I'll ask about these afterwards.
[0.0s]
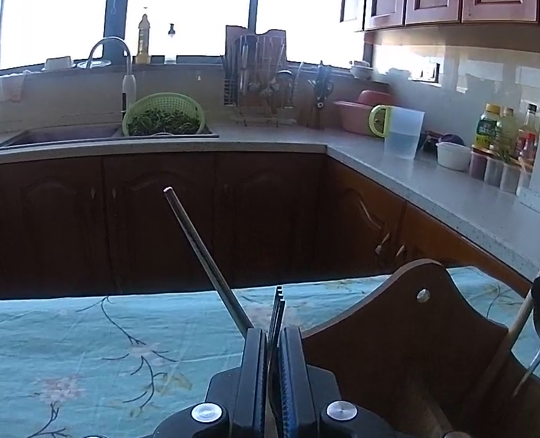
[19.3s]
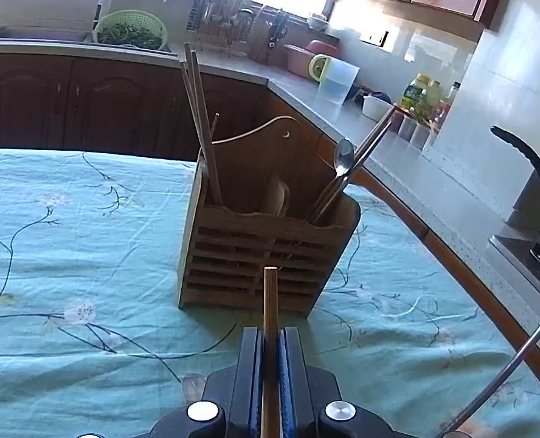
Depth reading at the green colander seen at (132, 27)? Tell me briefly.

About 1.38 m from the camera.

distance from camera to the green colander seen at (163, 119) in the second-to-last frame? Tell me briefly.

About 1.37 m from the camera.

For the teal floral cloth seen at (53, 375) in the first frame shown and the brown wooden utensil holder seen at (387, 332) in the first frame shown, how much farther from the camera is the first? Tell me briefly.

I'd say 0.12 m.

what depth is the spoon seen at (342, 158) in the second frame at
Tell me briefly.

I'd estimate 0.39 m.

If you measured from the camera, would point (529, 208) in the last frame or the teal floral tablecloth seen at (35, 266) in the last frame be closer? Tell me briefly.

That's the teal floral tablecloth seen at (35, 266) in the last frame.

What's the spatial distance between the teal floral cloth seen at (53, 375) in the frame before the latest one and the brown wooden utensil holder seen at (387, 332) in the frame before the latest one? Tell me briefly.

Around 0.29 m.

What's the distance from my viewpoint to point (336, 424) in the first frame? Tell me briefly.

0.07 m.

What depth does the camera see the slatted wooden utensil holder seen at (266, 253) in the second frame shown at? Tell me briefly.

That's 0.36 m.

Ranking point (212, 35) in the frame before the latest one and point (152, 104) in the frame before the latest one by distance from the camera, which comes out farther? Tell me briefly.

Point (212, 35) in the frame before the latest one is deeper.

